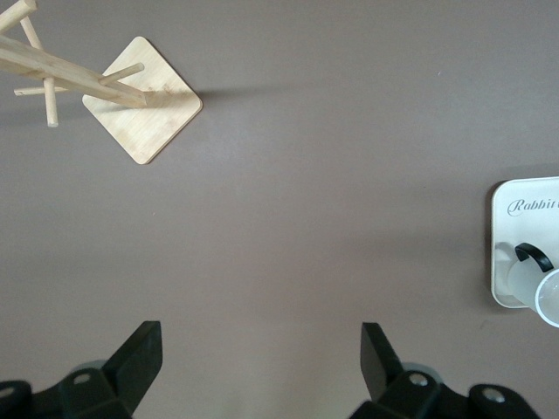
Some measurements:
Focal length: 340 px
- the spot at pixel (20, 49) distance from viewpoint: 33.0cm
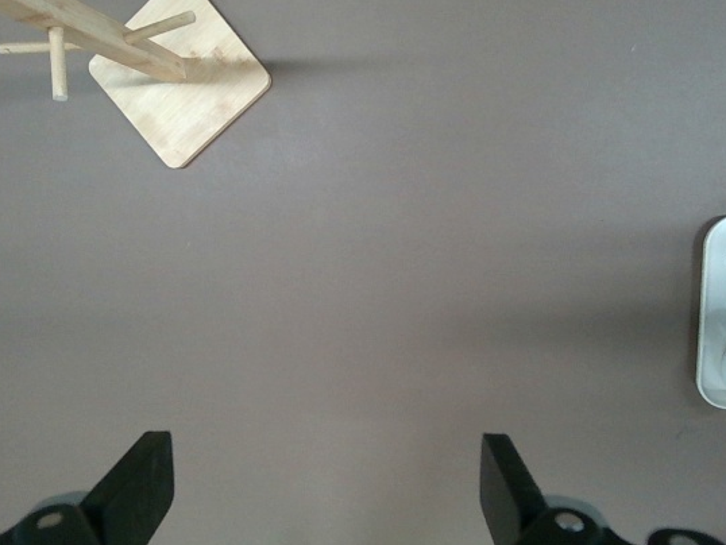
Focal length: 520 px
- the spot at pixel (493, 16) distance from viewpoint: 55.8cm
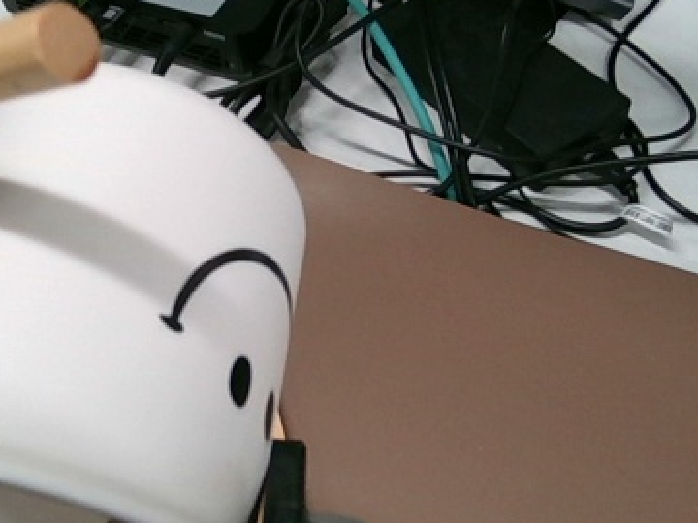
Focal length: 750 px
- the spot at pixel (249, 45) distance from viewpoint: 54.7cm
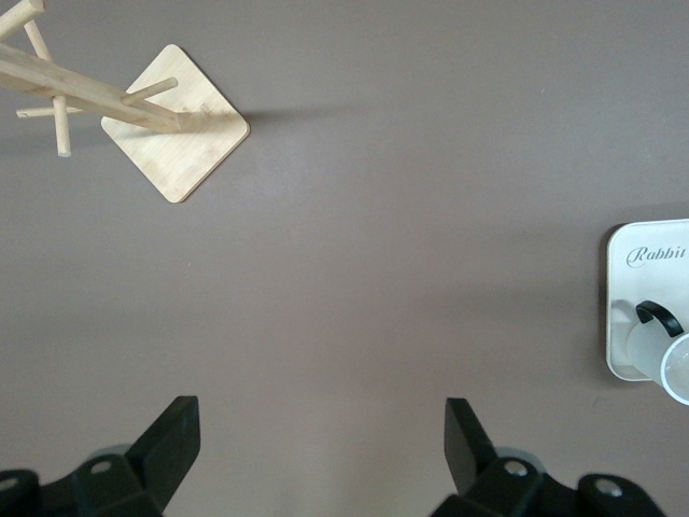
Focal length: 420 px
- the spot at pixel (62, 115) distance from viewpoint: 37.1cm
